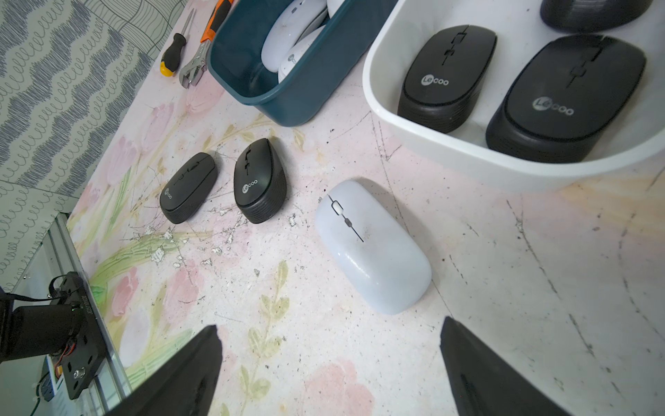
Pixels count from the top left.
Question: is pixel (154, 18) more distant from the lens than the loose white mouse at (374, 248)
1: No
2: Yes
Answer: 2: Yes

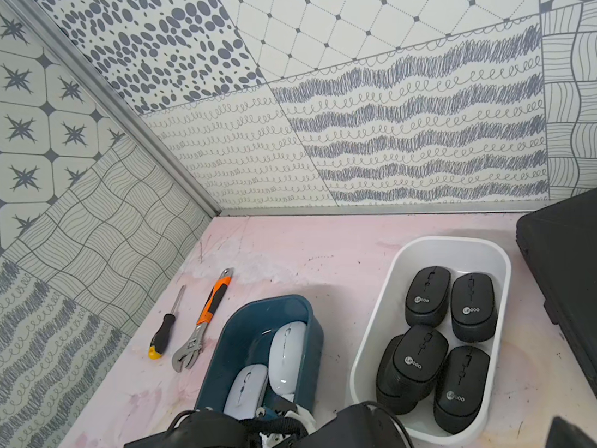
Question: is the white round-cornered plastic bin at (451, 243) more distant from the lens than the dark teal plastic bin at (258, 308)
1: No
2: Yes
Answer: 1: No

